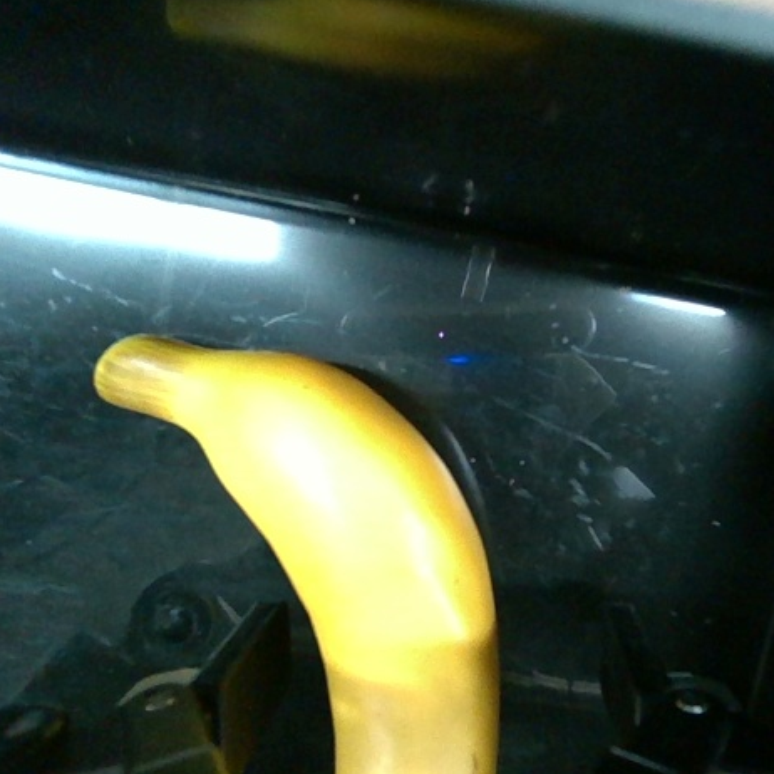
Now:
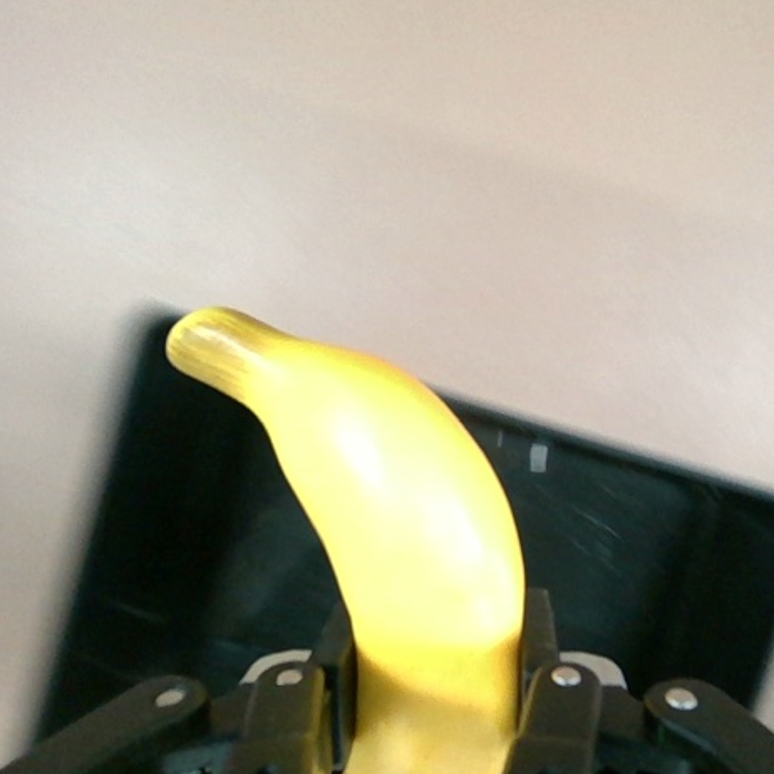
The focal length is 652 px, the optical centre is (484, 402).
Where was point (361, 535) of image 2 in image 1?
moved
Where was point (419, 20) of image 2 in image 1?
out of view
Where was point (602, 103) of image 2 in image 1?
out of view
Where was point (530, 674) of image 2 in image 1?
on the gripper
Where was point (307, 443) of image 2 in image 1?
moved
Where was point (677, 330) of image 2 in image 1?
out of view
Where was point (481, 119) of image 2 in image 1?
out of view
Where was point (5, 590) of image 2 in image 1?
out of view
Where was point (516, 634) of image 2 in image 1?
moved
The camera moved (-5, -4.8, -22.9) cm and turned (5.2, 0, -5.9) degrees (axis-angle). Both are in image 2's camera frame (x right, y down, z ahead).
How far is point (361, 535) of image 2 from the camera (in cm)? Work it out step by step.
Match in image 1: it moved, so can't triangulate
Depth by eye ≈ 12.2 cm
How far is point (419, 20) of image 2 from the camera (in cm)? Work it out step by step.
Match in image 1: out of view, so can't triangulate
Depth by eye ≈ 37.6 cm
